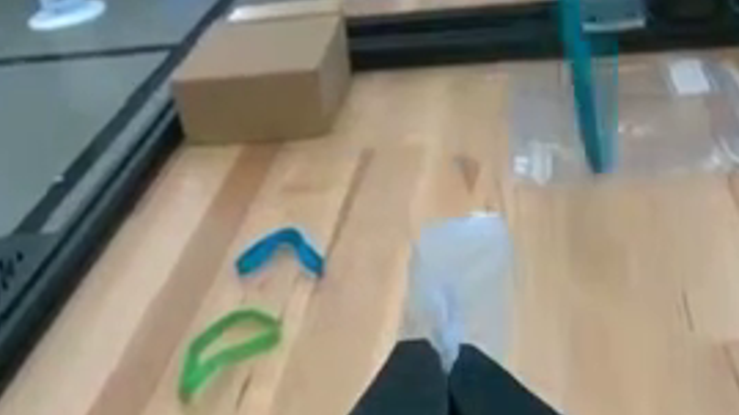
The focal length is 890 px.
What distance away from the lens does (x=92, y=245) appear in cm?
52.6

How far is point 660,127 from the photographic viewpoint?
1.837 ft

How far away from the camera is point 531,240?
0.476 m

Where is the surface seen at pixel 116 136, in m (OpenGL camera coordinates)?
(-0.717, 0.201, -2.524)

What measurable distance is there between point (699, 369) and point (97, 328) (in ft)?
0.980

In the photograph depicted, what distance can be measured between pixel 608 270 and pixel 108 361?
25.4 cm

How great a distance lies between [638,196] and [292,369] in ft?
0.718

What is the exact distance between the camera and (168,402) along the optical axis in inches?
16.17

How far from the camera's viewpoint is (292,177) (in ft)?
1.888

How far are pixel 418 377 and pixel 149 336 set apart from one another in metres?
0.384

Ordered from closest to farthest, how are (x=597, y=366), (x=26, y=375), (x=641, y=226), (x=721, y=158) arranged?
(x=597, y=366)
(x=26, y=375)
(x=641, y=226)
(x=721, y=158)

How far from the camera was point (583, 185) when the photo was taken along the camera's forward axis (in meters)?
0.517

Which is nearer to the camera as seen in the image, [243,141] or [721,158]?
[721,158]

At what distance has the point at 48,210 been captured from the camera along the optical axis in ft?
7.228

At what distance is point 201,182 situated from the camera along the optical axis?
58.6 cm

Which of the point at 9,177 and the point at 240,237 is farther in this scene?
the point at 9,177

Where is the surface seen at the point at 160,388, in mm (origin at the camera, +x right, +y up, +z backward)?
(-99, -86, -419)

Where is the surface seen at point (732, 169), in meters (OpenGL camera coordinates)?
(0.206, 0.022, -0.507)

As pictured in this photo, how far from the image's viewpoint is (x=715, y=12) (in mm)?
641

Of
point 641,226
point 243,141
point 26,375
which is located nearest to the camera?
point 26,375

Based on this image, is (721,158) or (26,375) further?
(721,158)

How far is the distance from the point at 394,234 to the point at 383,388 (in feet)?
1.350

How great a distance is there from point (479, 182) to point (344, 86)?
171mm
